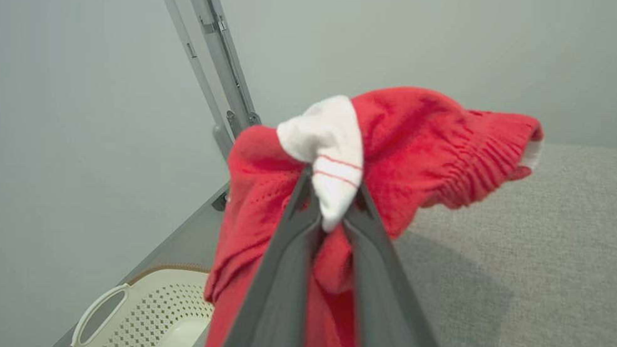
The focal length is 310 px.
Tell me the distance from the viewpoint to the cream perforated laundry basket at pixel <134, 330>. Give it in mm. 563 mm
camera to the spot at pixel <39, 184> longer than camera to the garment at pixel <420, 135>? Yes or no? yes
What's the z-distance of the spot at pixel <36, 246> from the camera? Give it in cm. 53.8 cm
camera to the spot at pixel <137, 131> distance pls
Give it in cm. 66.5 cm
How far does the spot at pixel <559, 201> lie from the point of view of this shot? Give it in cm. 24.3 cm
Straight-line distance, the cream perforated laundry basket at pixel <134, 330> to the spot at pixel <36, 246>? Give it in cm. 22.4 cm
